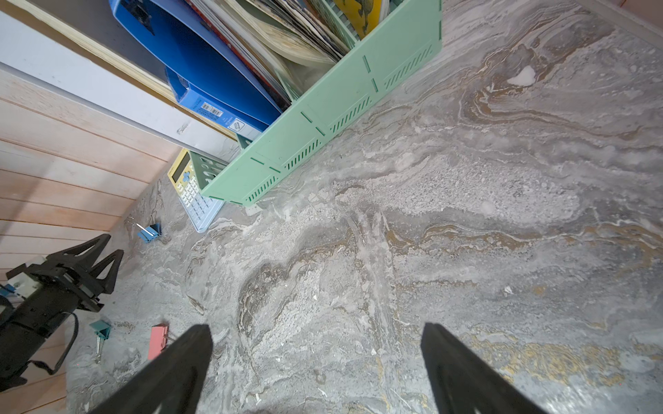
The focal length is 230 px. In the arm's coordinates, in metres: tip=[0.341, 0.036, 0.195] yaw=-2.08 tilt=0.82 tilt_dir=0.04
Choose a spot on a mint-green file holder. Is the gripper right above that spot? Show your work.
Mint-green file holder: at (404, 42)
Where the gripper would land: (401, 288)
Error right in the picture ≈ 0.028 m
Error up in the picture ≈ 0.231 m
Picture right, in the arm's axes = (cos(yaw), sin(yaw)) = (cos(-2.08), sin(-2.08)) = (-0.487, -0.873)
Picture up, in the arm's axes = (-sin(yaw), cos(yaw)) = (0.873, -0.487)
Move = error right × picture right + error up × picture up = 0.028 × (-0.487, -0.873) + 0.231 × (0.873, -0.487) = (0.188, -0.137) m
Target = tip + move = (0.341, 0.036) + (0.188, -0.137) = (0.529, -0.101) m
Length of the move = √(0.188² + (-0.137)²) = 0.233 m
Lined up (within 0.02 m)? 0.233 ≥ 0.02, so no
